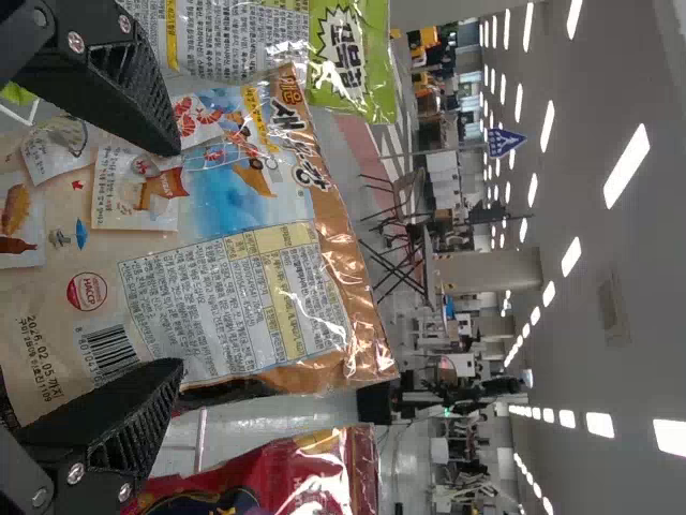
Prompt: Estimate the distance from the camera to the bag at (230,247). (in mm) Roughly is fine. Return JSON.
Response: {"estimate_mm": 173}

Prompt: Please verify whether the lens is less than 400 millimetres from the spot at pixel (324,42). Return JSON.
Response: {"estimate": true}

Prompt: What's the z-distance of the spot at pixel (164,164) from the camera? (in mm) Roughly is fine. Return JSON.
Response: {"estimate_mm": 175}

